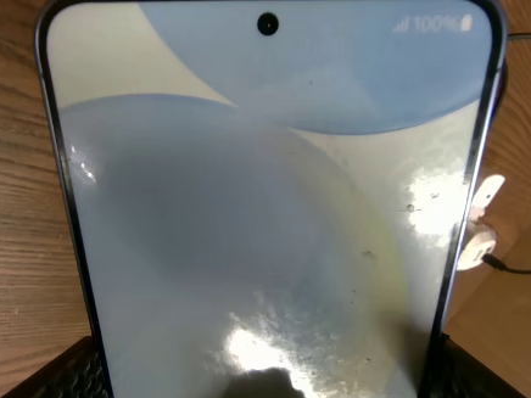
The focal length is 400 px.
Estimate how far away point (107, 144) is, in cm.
6.9
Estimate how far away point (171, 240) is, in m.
0.076
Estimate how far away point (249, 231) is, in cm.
7.6
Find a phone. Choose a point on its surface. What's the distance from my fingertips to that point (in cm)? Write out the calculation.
Where the fingertips would meet: at (245, 359), depth ≈ 9.5 cm
Phone: at (268, 123), depth ≈ 6.7 cm
Ahead = object depth − fingertip depth = 6.7 − 9.5 = -2.8 cm
Right of the fingertips ≈ 0.4 cm
Down from the fingertips ≈ -5.0 cm
Straight-line distance = √(ahead² + right² + down²) = √((-2.8)² + 0.4² + (-5.0)²) = 5.7 cm
